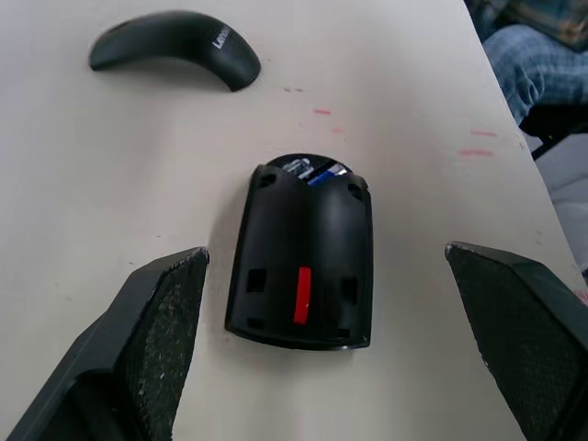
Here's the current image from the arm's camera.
hey which is further back, the surface at [210, 339] or the surface at [296, 110] the surface at [296, 110]
The surface at [124, 19] is how far from the camera? Answer in inches. approx. 10.8 inches
Which is the far one, the surface at [321, 199] or the surface at [511, 280]? the surface at [321, 199]
Find the distance between the surface at [171, 247] and the camera. Answer in inches. approx. 6.5 inches
Calculate the distance from the surface at [84, 356] to the surface at [511, 280]. Answer in inches. approx. 3.1 inches
